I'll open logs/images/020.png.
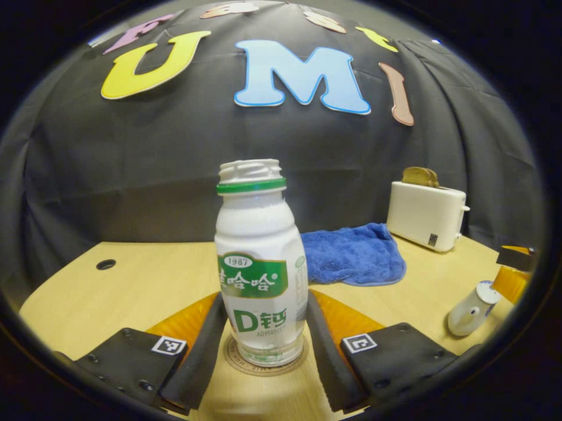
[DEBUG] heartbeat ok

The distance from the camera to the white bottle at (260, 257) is 90 millimeters.
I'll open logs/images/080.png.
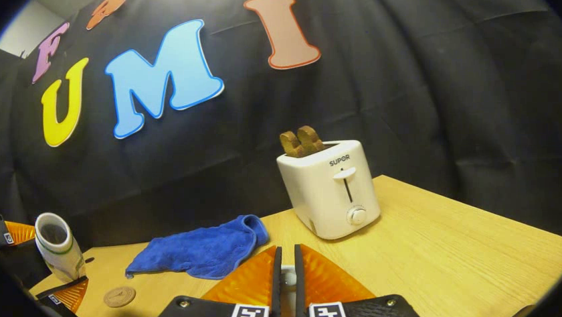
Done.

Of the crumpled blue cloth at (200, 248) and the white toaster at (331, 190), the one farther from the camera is the crumpled blue cloth.
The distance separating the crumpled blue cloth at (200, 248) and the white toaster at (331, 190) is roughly 288 millimeters.
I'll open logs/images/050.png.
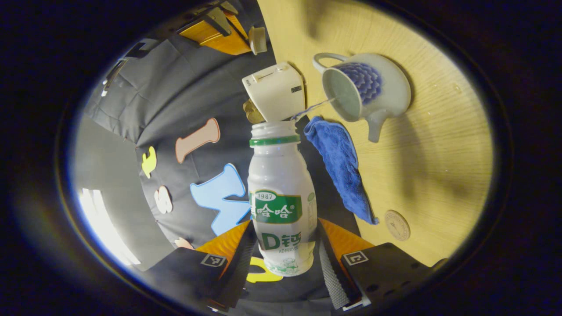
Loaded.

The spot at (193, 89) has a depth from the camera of 629 millimeters.
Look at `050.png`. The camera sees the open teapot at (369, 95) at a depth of 83 millimeters.
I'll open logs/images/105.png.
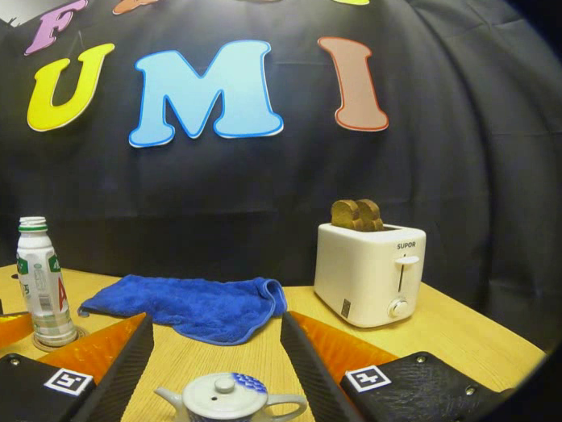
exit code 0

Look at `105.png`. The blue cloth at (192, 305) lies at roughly 366 millimeters from the camera.
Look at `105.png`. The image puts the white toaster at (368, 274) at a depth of 328 millimeters.
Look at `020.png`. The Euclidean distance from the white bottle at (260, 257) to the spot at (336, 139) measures 459 millimeters.
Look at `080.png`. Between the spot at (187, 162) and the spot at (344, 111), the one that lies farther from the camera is the spot at (344, 111).
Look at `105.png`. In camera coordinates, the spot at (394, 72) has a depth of 623 millimeters.
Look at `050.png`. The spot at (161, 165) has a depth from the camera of 674 millimeters.
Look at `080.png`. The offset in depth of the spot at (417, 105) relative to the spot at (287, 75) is -98 millimeters.
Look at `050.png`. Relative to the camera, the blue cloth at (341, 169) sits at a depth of 352 millimeters.
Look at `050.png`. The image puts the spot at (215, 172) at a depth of 599 millimeters.
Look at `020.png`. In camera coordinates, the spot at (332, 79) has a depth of 400 millimeters.
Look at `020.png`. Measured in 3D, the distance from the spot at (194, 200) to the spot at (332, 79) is 541 millimeters.
